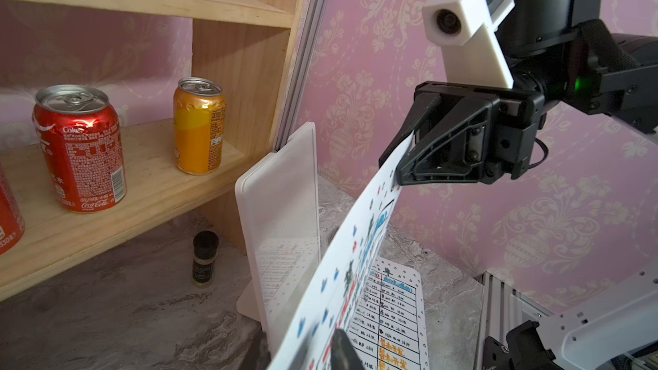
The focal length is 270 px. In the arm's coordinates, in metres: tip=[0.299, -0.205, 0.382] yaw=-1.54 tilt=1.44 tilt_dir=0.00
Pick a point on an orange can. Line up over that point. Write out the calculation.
Orange can: pixel (198, 99)
Where the gripper would land: (301, 342)
Gap right in the picture ≈ -0.120 m
Gap up in the picture ≈ 0.280 m
Picture right, in the arm's axes = (cos(yaw), sin(yaw)) = (cos(-1.54), sin(-1.54)) = (0.031, -1.000)
Picture up, in the arm's axes = (-sin(yaw), cos(yaw)) = (1.000, 0.031)
Move = gap right × picture right + gap up × picture up = -0.120 × (0.031, -1.000) + 0.280 × (1.000, 0.031) = (0.276, 0.129) m
Target = tip + move = (0.299, -0.205) + (0.276, 0.129) = (0.575, -0.076) m
Length of the move = √(0.276² + 0.129²) = 0.305 m
Already lined up (within 0.02 m)? 0.305 ≥ 0.02, so no
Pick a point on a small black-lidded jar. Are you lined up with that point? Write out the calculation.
Small black-lidded jar: pixel (206, 239)
Where the gripper would land: (301, 342)
Gap right in the picture ≈ -0.097 m
Gap up in the picture ≈ 0.278 m
Picture right, in the arm's axes = (cos(yaw), sin(yaw)) = (cos(-1.54), sin(-1.54)) = (0.031, -1.000)
Picture up, in the arm's axes = (-sin(yaw), cos(yaw)) = (1.000, 0.031)
Move = gap right × picture right + gap up × picture up = -0.097 × (0.031, -1.000) + 0.278 × (1.000, 0.031) = (0.275, 0.106) m
Target = tip + move = (0.299, -0.205) + (0.275, 0.106) = (0.574, -0.099) m
Length of the move = √(0.275² + 0.106²) = 0.295 m
Lined up (within 0.02 m)? 0.295 ≥ 0.02, so no
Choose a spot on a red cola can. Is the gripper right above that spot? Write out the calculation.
Red cola can: pixel (75, 120)
Where the gripper would land: (301, 342)
Gap right in the picture ≈ -0.195 m
Gap up in the picture ≈ 0.178 m
Picture right, in the arm's axes = (cos(yaw), sin(yaw)) = (cos(-1.54), sin(-1.54)) = (0.031, -1.000)
Picture up, in the arm's axes = (-sin(yaw), cos(yaw)) = (1.000, 0.031)
Move = gap right × picture right + gap up × picture up = -0.195 × (0.031, -1.000) + 0.178 × (1.000, 0.031) = (0.172, 0.201) m
Target = tip + move = (0.299, -0.205) + (0.172, 0.201) = (0.471, -0.004) m
Length of the move = √(0.172² + 0.201²) = 0.265 m
Lined up (within 0.02 m)? 0.265 ≥ 0.02, so no
